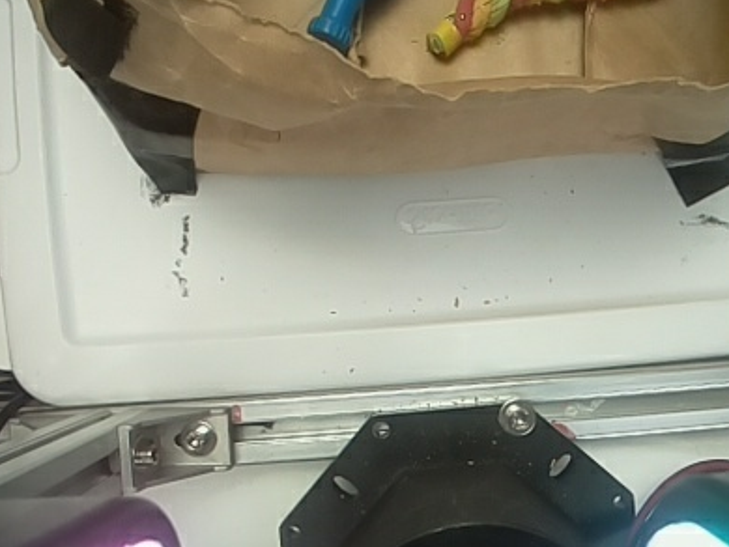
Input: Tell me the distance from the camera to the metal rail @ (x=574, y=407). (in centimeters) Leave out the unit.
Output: 28.8
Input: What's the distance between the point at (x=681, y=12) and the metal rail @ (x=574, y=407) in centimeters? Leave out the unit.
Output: 18.7
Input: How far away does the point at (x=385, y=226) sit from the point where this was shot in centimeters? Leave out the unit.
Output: 29.6
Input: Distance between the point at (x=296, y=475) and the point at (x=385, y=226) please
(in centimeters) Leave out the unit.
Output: 13.2
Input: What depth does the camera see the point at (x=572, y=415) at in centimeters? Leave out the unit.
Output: 28.8
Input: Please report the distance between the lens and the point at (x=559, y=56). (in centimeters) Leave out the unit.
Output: 27.8
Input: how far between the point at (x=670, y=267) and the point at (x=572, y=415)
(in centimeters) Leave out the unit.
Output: 8.4
